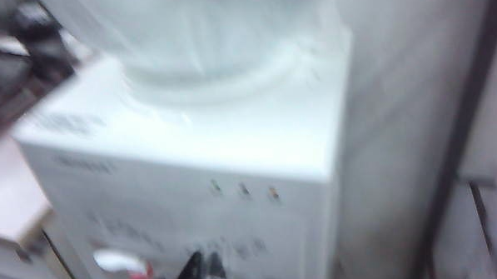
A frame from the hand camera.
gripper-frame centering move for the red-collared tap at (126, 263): Left by 11.7 centimeters, down by 27.9 centimeters.
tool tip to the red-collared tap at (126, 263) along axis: 19.9 centimeters.
